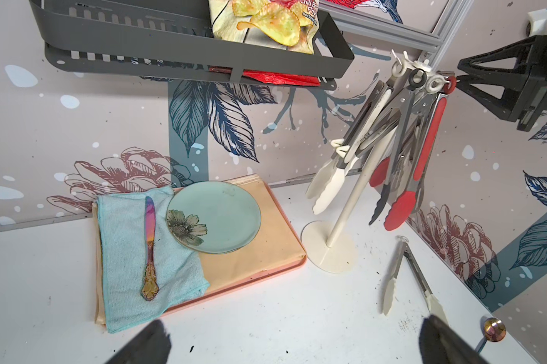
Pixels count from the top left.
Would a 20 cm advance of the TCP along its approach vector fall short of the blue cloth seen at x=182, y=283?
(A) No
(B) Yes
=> (B) Yes
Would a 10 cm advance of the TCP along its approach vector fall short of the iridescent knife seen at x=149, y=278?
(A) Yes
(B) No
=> (A) Yes
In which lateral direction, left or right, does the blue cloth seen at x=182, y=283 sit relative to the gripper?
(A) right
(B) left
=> (B) left
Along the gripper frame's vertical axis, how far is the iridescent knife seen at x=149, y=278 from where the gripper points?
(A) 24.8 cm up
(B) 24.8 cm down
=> (B) 24.8 cm down
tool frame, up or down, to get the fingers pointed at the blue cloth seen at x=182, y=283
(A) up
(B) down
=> (B) down
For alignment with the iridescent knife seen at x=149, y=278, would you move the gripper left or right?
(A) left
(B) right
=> (A) left
